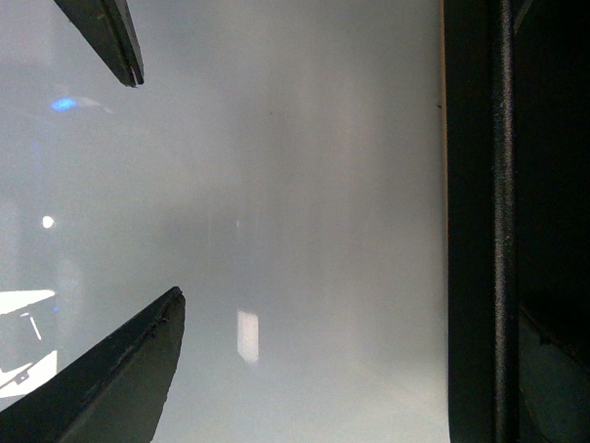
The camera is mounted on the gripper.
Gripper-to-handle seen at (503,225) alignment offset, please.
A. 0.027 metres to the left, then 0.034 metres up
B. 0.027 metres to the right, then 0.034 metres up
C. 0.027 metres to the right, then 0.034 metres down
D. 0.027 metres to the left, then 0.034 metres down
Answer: B.
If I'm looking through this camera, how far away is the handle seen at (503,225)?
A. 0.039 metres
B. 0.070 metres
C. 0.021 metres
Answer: B.
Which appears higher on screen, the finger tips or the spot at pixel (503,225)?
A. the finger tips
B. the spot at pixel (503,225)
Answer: B.
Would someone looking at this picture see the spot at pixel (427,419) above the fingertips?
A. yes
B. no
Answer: B.
